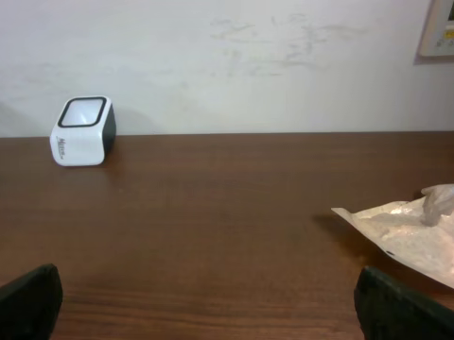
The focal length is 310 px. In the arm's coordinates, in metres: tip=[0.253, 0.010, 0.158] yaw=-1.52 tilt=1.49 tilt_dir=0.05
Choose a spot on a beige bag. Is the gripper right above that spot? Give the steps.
Beige bag: at (446, 235)
Going straight down, the gripper lands: below the picture
Gap right in the picture ≈ 0.224 m
Gap up in the picture ≈ 0.159 m
Picture right, in the arm's axes = (cos(yaw), sin(yaw)) = (cos(-1.52), sin(-1.52)) = (0.051, -0.999)
Picture up, in the arm's axes = (-sin(yaw), cos(yaw)) = (0.999, 0.051)
Move = gap right × picture right + gap up × picture up = 0.224 × (0.051, -0.999) + 0.159 × (0.999, 0.051) = (0.170, -0.216) m
Goal = tip + move = (0.253, 0.010) + (0.170, -0.216) = (0.423, -0.206) m
Distance to move = √(0.170² + (-0.216)²) = 0.275 m
Lined up (within 0.02 m)? 0.275 ≥ 0.02, so no
